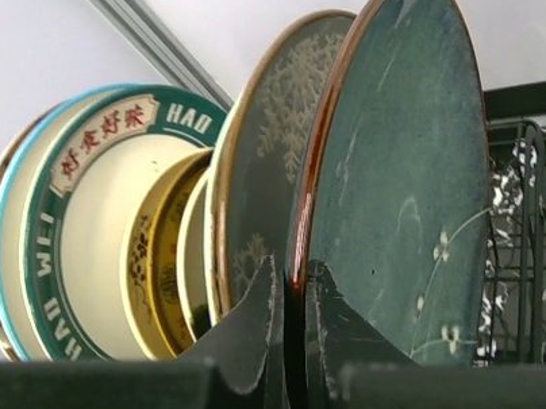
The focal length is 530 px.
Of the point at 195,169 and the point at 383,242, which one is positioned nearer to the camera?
the point at 383,242

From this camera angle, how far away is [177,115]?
0.342 m

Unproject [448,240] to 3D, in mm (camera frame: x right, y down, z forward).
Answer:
(80, 17, 237)

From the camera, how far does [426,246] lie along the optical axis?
0.223 m

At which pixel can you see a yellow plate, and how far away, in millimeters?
(162, 267), 277 millimeters

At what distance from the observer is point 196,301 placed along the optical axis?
26.1 centimetres

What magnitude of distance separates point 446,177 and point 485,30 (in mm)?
311

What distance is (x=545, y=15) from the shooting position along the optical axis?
444mm

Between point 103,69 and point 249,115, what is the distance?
0.409 metres

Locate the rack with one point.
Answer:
[537,227]

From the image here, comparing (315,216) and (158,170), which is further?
(158,170)

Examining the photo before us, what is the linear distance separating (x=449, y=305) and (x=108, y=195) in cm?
19.5

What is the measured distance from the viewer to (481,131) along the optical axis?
24.9 centimetres

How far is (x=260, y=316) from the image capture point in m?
0.099

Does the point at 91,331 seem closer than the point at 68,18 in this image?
Yes

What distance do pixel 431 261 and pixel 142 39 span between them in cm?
45.6

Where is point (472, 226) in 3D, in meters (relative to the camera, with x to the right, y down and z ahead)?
(0.098, 0.011, 0.253)

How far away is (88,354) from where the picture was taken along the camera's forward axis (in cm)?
28.3

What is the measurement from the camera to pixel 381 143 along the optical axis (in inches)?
7.40
